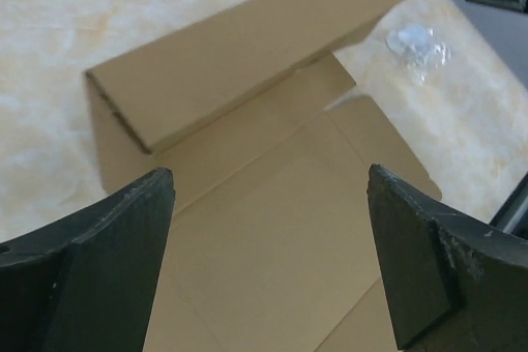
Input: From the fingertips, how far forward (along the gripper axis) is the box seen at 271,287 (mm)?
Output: 49 mm
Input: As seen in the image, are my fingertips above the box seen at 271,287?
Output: yes
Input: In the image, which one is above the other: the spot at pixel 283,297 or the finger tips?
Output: the finger tips
